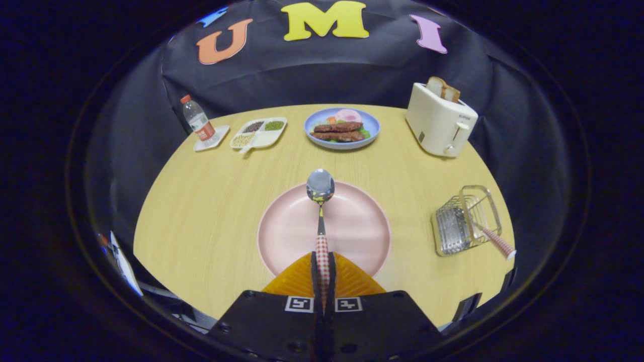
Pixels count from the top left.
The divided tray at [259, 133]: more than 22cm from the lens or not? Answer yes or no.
Yes.
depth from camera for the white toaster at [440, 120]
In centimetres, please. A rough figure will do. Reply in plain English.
The depth of the white toaster at [440, 120] is 26cm.
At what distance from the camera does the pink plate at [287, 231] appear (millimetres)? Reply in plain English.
From the lens, the pink plate at [287, 231] is about 244mm away.
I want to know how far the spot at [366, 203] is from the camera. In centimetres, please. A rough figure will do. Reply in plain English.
The camera sees the spot at [366, 203] at a depth of 26cm.
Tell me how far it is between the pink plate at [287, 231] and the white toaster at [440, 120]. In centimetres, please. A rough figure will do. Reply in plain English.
In the real scene, the pink plate at [287, 231] and the white toaster at [440, 120] are separated by 40cm, point to point.
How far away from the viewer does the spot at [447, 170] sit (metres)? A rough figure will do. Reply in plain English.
The estimated depth of the spot at [447, 170] from the camera is 0.33m.
